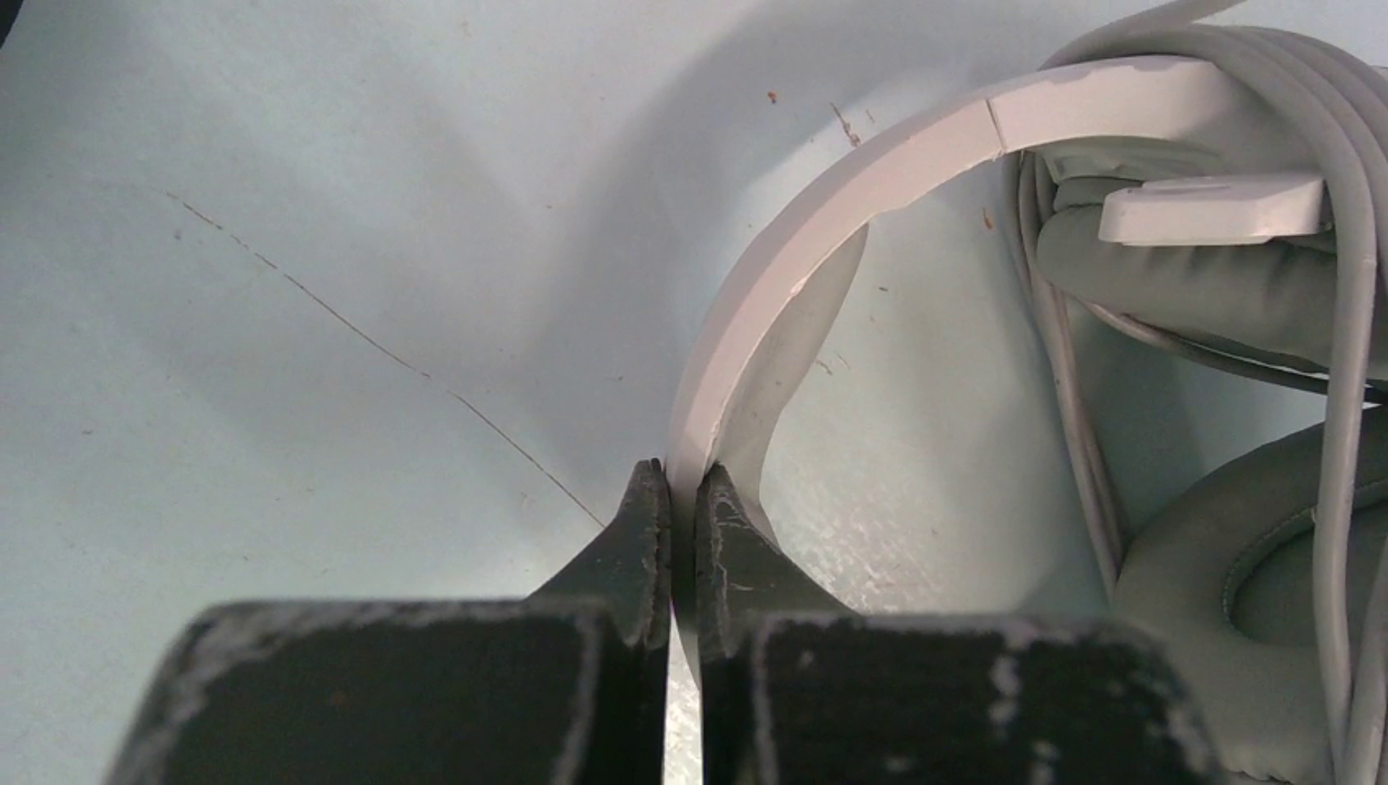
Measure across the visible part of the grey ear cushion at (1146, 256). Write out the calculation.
Physical size ≈ 5.3 cm
Edge pixels: (1044, 225), (1332, 314)
Size in the image = √((1332 - 1044)² + (314 - 225)²) = 301 px
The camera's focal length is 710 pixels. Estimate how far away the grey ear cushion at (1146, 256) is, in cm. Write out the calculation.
Depth = focal length × physical size / size in the image = 710 × 5.3 / 301 = 12.5 cm
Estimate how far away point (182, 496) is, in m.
0.16
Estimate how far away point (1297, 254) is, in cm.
11.2
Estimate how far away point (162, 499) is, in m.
0.16
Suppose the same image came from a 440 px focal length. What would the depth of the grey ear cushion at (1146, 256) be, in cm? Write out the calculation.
Depth = focal length × physical size / size in the image = 440 × 5.3 / 301 = 7.7 cm
